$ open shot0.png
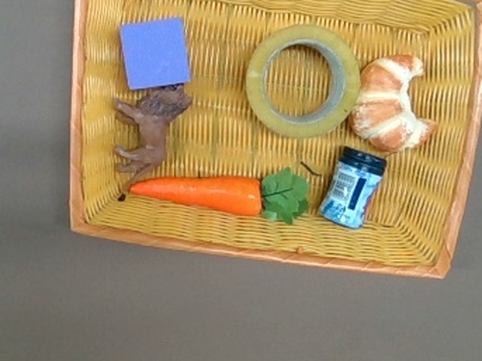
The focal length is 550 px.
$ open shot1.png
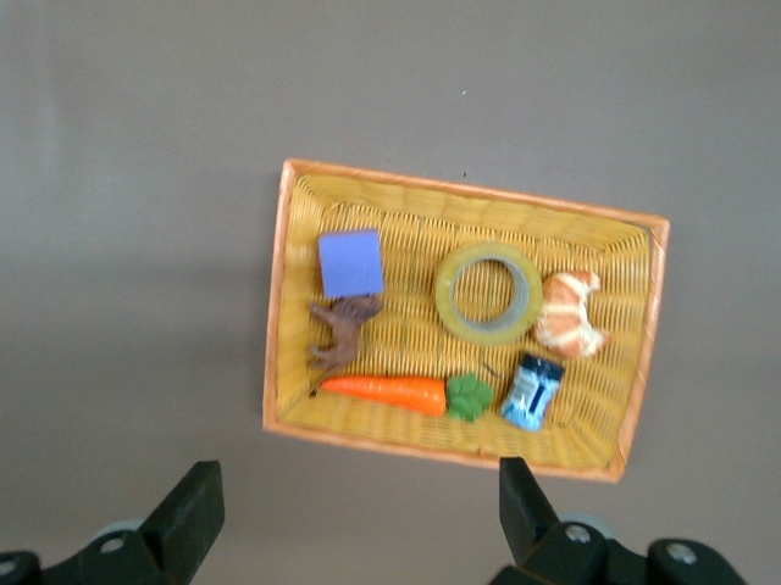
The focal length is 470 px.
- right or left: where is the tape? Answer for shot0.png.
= right
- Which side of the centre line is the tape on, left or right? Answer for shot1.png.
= right
